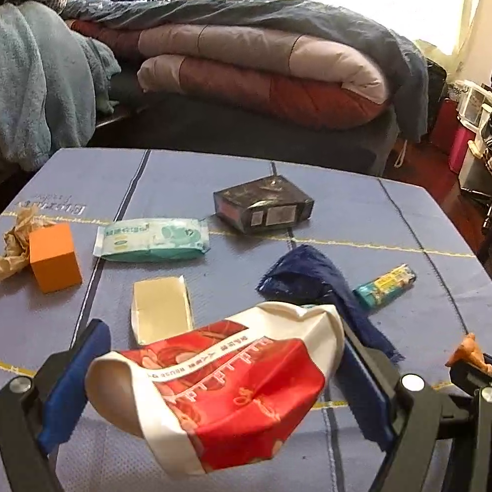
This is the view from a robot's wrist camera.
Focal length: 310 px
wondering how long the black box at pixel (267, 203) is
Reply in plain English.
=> The longest measurement of the black box at pixel (267, 203) is around 9.5 centimeters.
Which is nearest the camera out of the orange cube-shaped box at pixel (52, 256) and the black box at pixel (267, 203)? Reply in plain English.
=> Of the orange cube-shaped box at pixel (52, 256) and the black box at pixel (267, 203), the one in front from the camera's view is the orange cube-shaped box.
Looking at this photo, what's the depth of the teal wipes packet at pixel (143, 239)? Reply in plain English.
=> From the lens, the teal wipes packet at pixel (143, 239) is about 24.4 centimeters away.
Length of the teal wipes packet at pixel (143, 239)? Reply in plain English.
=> The estimate for the length of the teal wipes packet at pixel (143, 239) is 9.5 centimeters.
